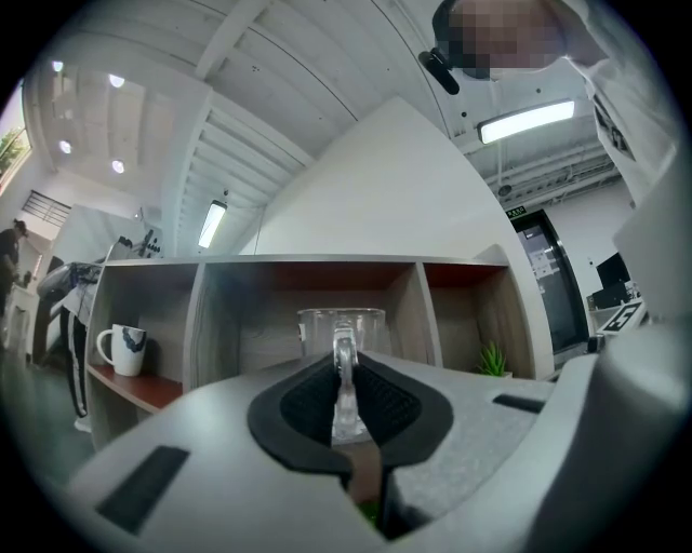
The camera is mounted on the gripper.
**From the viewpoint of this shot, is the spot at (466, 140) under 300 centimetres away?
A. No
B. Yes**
B

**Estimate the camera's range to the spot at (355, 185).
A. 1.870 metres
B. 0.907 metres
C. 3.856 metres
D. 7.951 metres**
B

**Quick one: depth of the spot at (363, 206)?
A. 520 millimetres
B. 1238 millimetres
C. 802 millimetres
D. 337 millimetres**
C

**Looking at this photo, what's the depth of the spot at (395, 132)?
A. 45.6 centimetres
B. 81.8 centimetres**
B

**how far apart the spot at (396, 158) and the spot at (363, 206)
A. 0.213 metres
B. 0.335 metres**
B

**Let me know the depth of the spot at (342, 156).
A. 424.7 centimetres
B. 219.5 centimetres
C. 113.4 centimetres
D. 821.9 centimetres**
C

